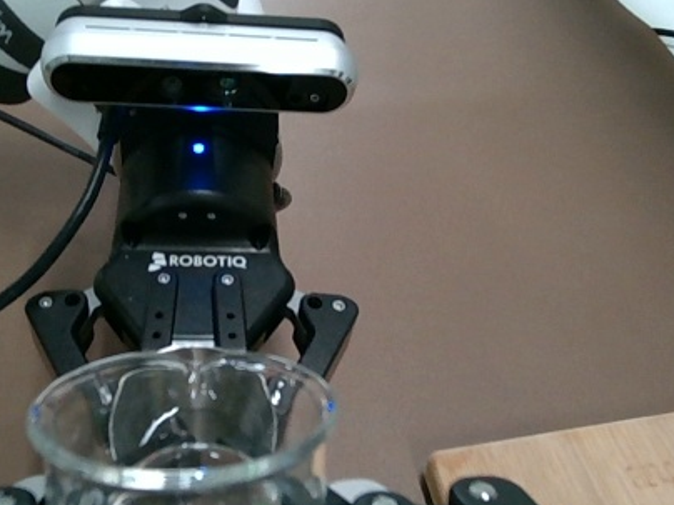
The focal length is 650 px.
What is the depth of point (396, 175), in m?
0.450
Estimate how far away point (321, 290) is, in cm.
37.7
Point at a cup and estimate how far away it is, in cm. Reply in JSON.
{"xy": [182, 455], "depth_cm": 14.1}
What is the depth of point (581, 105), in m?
0.509
